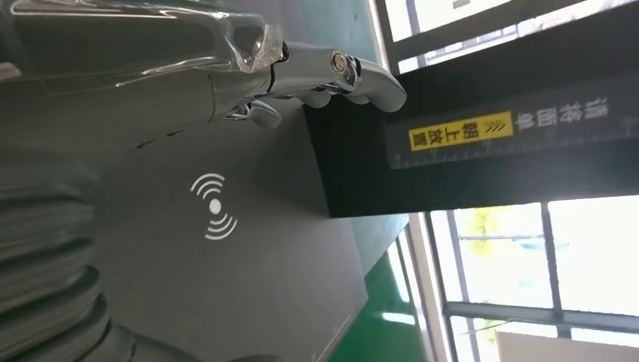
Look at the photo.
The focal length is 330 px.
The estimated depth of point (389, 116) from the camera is 33 centimeters.
